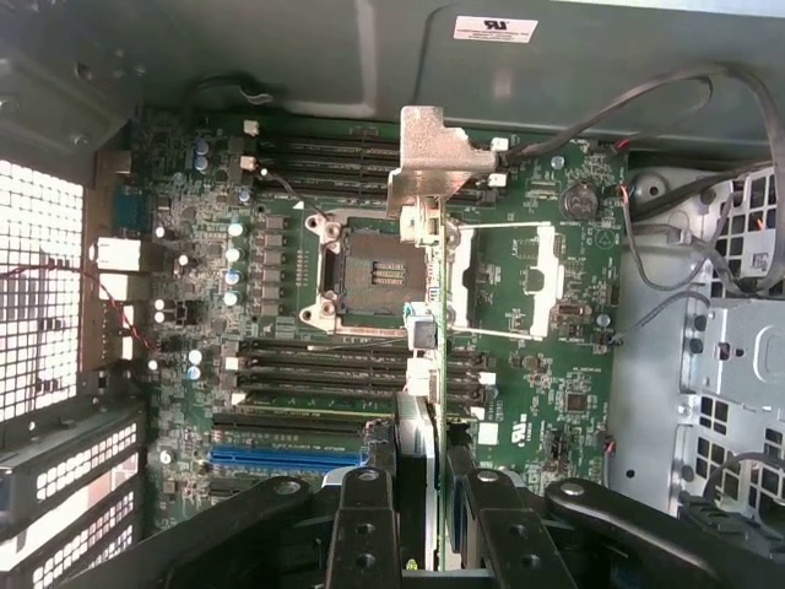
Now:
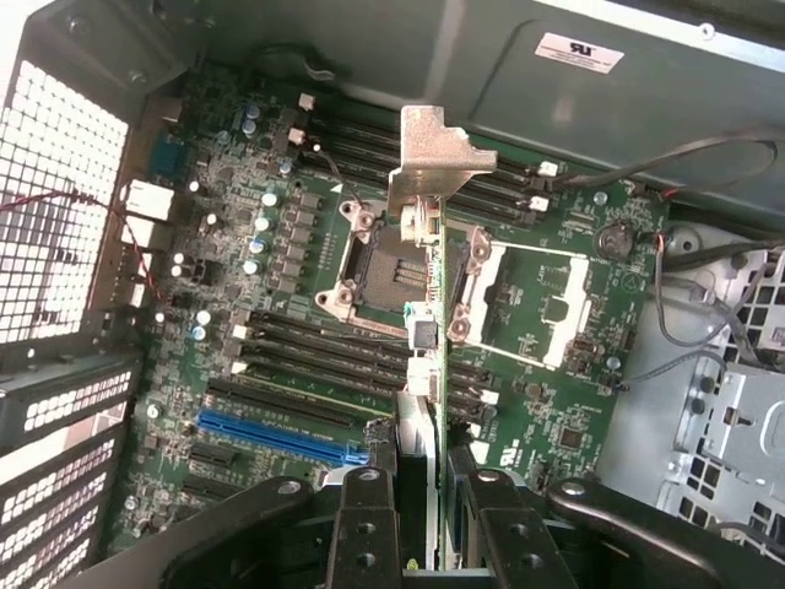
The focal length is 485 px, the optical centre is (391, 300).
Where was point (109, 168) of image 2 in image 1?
[72, 232]
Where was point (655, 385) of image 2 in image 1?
[650, 334]
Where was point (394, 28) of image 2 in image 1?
[314, 41]
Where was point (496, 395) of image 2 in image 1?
[493, 375]
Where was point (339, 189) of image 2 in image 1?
[301, 205]
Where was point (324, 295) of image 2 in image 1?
[307, 311]
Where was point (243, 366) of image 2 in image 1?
[242, 396]
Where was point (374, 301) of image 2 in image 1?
[357, 307]
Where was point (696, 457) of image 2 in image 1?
[703, 396]
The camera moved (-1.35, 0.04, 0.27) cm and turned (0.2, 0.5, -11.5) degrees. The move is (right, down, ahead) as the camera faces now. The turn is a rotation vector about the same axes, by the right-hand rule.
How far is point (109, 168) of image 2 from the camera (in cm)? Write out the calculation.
Match in image 1: (72, 232)
Lens distortion: small
Corrected for the turn = (72, 232) rotated by (-0.2, -0.5, 11.5) degrees = (86, 170)
Parallax in x = 86 - 109 = -23 px
Pixels from centre = 86 - 391 = -305 px
Depth = (focal length * move right - pixels from centre * move ahead) / parallax = (485 * (-1.35) - (-305) * 0.27) / (-23) = (-654.75 - (-82.35)) / (-23) = -572.4 / (-23) = 24.9 cm
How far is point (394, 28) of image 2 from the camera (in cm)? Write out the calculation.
Match in image 1: (314, 41)
Lens distortion: small
Corrected for the turn = (314, 41) rotated by (-0.2, -0.5, 11.5) degrees = (363, 32)
Parallax in x = 363 - 394 = -31 px
Pixels from centre = 363 - 391 = -28 px
Depth = (focal length * move right - pixels from centre * move ahead) / parallax = (485 * (-1.35) - (-28) * 0.27) / (-31) = (-654.75 - (-7.56)) / (-31) = -647.19 / (-31) = 20.9 cm
